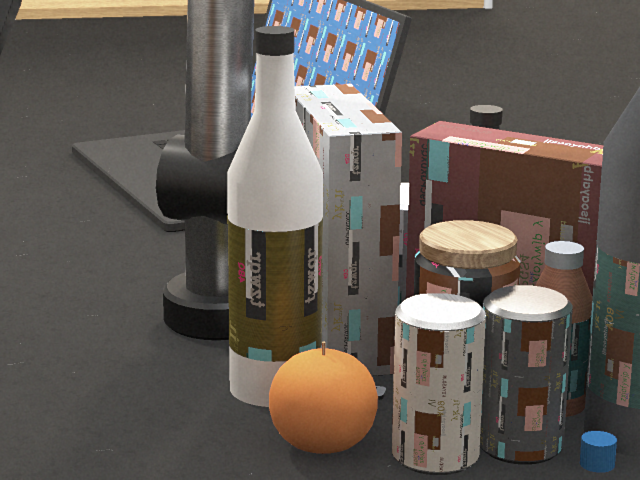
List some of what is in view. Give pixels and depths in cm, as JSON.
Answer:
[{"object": "cap", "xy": [598, 451], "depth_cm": 117.6}]

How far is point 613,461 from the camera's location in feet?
3.88

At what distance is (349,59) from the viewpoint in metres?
1.82

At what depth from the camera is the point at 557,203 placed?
4.213 ft

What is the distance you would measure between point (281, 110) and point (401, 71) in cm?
119.0

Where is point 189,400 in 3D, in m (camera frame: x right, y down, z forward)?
(-0.106, 0.131, 1.295)

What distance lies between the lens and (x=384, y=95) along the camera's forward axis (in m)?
1.75

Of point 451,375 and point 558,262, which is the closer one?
point 451,375

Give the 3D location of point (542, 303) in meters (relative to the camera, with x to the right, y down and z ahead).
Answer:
(0.164, 0.047, 1.172)

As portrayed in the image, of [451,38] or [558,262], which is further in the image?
[451,38]

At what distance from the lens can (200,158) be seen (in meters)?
1.38

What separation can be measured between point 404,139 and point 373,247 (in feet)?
2.46

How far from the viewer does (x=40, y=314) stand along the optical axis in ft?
4.82

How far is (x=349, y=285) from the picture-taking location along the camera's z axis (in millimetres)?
1309

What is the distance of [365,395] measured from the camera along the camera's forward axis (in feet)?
3.87

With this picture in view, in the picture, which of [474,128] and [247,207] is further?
[474,128]

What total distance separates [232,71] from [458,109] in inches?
34.08

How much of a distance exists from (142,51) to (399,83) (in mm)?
444
